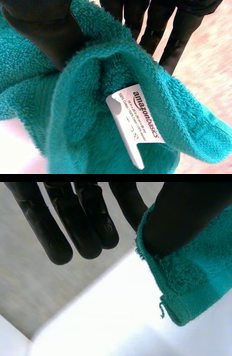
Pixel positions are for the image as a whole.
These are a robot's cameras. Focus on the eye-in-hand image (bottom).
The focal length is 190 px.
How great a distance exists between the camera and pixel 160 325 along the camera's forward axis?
34.2cm

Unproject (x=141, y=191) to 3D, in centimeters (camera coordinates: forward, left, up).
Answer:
(70.1, -9.2, 28.7)

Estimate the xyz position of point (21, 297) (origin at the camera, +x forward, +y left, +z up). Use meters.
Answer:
(0.643, 0.317, -0.094)

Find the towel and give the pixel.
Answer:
(211, 274)

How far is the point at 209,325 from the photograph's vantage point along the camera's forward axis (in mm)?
283

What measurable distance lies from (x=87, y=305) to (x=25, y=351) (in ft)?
0.796

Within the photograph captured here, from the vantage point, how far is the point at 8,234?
59.0 centimetres

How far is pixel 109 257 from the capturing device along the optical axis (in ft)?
2.339

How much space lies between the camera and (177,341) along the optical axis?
0.298 meters

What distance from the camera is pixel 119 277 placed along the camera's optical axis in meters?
0.605

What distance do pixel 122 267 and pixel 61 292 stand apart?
23.1 centimetres

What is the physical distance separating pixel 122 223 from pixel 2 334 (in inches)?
20.68

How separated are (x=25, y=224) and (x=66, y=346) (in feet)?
1.280

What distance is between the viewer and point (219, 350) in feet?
0.821

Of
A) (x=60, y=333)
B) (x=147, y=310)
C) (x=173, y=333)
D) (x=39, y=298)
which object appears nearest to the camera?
(x=173, y=333)

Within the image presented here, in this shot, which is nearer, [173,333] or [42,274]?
[173,333]

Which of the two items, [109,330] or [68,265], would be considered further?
[68,265]

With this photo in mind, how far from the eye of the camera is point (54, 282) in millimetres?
667
